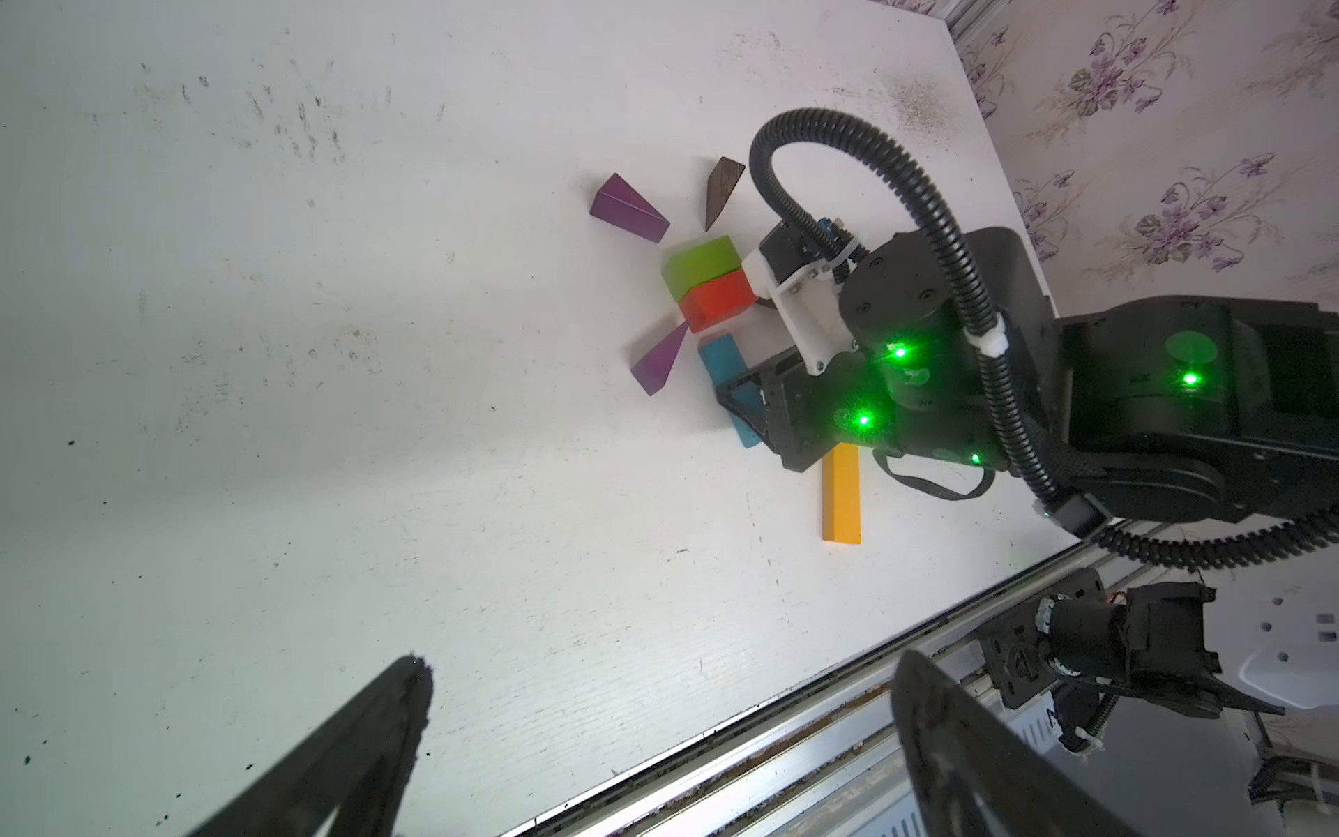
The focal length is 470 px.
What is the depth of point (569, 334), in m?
0.37
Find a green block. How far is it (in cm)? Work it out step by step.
Location: (704, 263)
Opposite edges: (666, 284), (734, 247)
Apparent size = sqrt((734 - 666)^2 + (284 - 247)^2) = 77 px
True size: about 6.7 cm
Distance from the camera = focal length * true size / apparent size = 470 * 6.7 / 77 = 40.9 cm
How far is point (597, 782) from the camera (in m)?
0.30
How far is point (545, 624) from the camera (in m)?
0.31
